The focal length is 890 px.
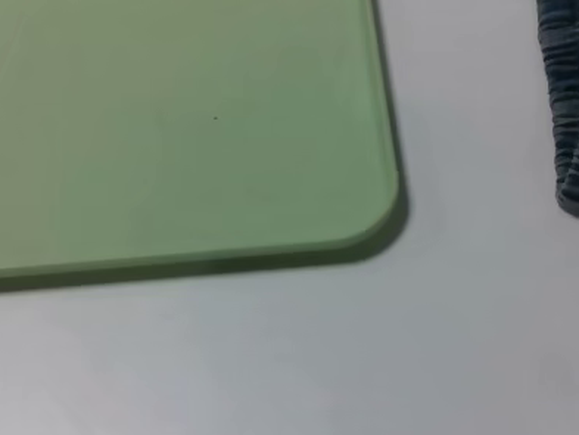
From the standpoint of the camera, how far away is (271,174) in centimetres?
42.0

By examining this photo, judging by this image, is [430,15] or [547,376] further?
[430,15]

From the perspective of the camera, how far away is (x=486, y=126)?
1.408 feet

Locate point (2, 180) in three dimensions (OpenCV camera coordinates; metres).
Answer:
(-0.134, -0.017, 0.426)

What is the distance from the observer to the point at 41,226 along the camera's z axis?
16.18 inches

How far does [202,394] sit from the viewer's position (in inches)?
14.30

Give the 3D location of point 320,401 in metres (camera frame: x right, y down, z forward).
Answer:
(0.012, 0.074, 0.359)

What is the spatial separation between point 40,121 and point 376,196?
0.17 meters

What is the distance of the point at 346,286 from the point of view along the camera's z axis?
1.268ft

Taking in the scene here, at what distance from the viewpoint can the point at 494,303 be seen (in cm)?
37.9

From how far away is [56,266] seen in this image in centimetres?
39.6

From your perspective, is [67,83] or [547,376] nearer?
[547,376]

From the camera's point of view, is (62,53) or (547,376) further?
(62,53)

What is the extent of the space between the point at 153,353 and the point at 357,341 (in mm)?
85

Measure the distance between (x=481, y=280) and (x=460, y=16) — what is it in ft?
0.51

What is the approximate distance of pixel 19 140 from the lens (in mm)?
438

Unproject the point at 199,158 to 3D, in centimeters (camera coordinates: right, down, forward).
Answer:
(-4.3, -2.8, 42.7)

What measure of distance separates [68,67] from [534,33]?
9.34 inches

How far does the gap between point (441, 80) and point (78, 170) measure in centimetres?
18.1

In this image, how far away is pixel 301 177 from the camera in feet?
1.37

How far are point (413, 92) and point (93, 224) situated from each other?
0.547 ft
